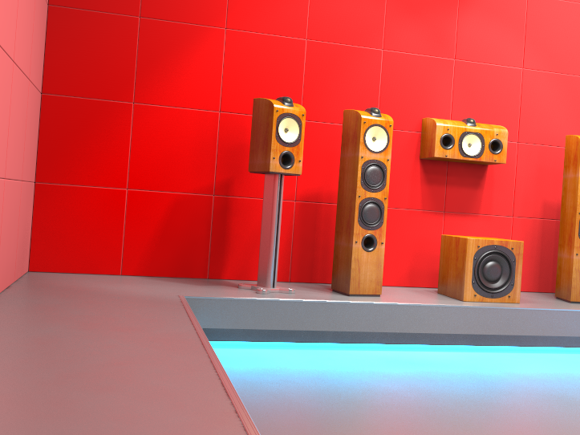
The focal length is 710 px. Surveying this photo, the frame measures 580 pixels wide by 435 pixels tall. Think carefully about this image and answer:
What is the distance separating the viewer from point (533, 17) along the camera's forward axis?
4695mm

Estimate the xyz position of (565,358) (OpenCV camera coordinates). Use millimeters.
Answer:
(1493, 764, 3816)

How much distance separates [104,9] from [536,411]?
311 cm

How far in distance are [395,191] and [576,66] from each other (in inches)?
62.1

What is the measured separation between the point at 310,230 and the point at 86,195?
1.34m

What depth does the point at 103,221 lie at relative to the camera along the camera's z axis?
4.13 m

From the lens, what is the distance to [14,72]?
3.09 m

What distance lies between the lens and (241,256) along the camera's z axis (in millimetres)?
4316

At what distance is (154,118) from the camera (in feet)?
13.7

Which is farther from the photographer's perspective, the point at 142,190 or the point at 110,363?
the point at 142,190

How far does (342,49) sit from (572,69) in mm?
1645

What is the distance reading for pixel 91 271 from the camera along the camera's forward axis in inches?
163

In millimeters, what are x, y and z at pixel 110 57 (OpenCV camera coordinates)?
(-1029, -919, 4111)

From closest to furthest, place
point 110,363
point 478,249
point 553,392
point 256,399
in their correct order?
1. point 110,363
2. point 256,399
3. point 553,392
4. point 478,249

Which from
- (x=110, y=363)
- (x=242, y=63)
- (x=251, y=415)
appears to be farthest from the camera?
(x=242, y=63)

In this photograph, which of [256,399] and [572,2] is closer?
[256,399]

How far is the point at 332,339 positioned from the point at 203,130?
56.9 inches

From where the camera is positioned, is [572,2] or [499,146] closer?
[499,146]

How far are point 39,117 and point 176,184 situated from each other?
2.76ft

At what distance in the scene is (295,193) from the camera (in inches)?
172

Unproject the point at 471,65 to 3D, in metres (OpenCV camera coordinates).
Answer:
(1.19, -1.00, 4.61)

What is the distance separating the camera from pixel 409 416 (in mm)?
2540

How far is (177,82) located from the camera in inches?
165
